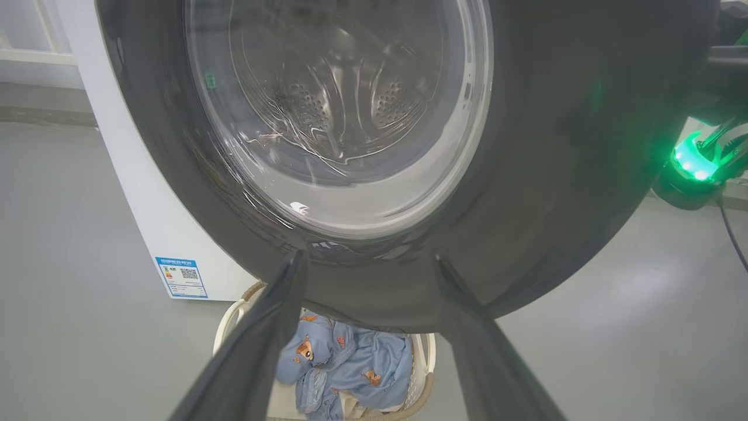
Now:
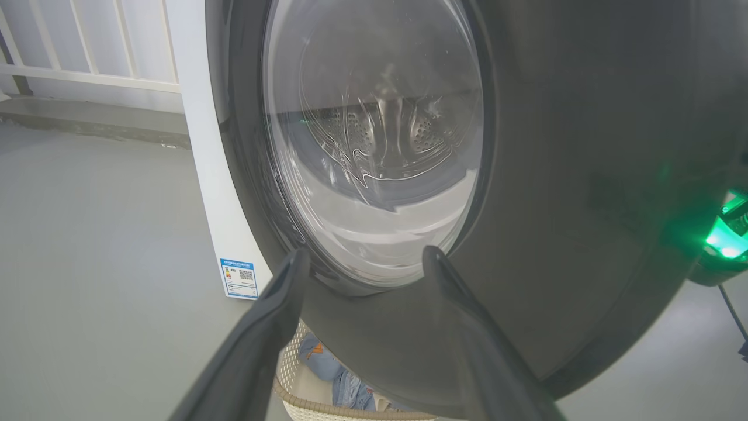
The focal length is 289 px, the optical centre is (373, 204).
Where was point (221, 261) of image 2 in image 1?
[157, 259]
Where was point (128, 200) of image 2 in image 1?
[52, 194]
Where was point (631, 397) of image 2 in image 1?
[598, 366]
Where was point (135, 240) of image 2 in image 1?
[61, 239]
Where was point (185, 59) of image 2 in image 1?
[75, 12]
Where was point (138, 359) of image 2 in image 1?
[67, 379]
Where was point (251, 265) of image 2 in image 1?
[193, 263]
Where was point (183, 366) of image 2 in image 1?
[121, 383]
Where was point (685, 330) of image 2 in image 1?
[643, 295]
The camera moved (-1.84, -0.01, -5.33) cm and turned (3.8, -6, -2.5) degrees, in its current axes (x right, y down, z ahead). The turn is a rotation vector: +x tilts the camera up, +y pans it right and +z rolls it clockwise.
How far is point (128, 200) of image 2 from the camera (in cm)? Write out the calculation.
In image 1: (52, 194)
Lens distortion: too large to triangulate
Depth: about 85.5 cm
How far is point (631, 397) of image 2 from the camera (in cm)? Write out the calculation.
In image 1: (598, 366)
Lens distortion: too large to triangulate
Depth: about 54.9 cm
